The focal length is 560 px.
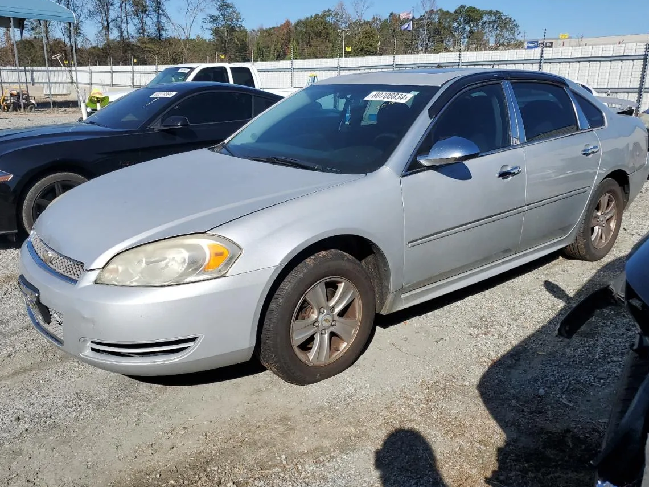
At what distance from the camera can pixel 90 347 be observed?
268cm

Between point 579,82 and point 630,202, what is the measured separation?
12.9 metres

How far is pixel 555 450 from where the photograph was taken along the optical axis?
102 inches

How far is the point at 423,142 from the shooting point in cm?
345

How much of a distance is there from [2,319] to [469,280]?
10.8 ft

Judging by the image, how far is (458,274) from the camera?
371 cm

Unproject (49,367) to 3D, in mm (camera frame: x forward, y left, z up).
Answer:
(3305, 1644, -738)

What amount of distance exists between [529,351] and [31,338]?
3.22m

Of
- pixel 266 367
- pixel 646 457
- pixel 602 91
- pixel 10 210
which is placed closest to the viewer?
pixel 646 457

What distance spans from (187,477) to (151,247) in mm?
1047

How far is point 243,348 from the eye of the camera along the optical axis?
2757mm

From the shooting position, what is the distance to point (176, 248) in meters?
2.65

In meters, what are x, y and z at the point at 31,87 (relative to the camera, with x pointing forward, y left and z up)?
(25.92, 13.75, 7.32)

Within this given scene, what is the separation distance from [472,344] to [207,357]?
1.77 m

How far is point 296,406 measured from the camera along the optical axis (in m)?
2.93

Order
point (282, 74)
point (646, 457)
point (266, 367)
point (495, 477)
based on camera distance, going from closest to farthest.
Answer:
point (646, 457) < point (495, 477) < point (266, 367) < point (282, 74)

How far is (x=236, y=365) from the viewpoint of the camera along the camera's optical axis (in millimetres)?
3337

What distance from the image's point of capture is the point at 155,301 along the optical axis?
2544mm

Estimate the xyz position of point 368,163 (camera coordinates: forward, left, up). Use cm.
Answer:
(335, -26, 48)

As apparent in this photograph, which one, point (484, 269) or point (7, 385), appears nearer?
point (7, 385)

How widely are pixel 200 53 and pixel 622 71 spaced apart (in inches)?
1670

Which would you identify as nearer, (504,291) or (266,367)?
(266,367)

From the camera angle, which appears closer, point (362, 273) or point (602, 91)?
point (362, 273)
